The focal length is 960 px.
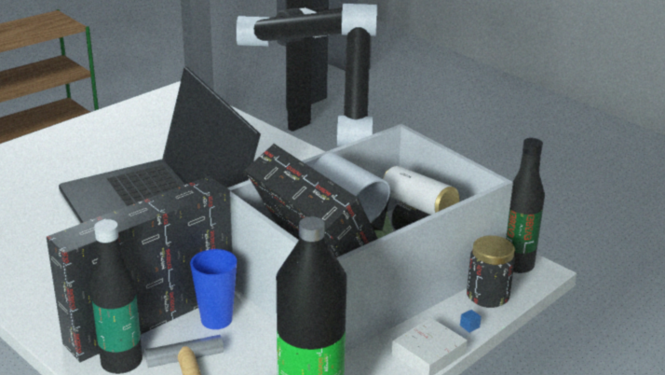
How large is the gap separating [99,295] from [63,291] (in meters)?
0.071

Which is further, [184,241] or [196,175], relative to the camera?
[196,175]

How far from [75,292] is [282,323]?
32.9 cm

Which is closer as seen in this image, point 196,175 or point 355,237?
point 355,237

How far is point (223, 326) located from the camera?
1.456 meters

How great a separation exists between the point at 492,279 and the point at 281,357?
0.416 m

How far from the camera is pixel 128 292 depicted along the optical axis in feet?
4.305

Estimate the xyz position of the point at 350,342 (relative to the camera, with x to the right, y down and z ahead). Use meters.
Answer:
(0.027, 0.229, 1.414)

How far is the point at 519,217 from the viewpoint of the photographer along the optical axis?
154.6 cm

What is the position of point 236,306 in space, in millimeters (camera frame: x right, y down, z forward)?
(-152, 187, 1507)

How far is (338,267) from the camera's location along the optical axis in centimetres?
116.6

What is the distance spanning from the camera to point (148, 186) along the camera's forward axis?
70.80 inches

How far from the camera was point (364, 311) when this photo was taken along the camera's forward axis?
4.609ft

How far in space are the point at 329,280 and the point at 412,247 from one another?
29.6cm

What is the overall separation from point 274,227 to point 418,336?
26.6cm

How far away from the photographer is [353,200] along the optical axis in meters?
1.333

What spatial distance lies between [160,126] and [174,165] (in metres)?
0.223

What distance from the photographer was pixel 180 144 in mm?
1829

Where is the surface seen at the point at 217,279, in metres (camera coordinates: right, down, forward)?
(-0.168, 0.134, 1.399)

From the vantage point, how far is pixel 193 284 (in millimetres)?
1472
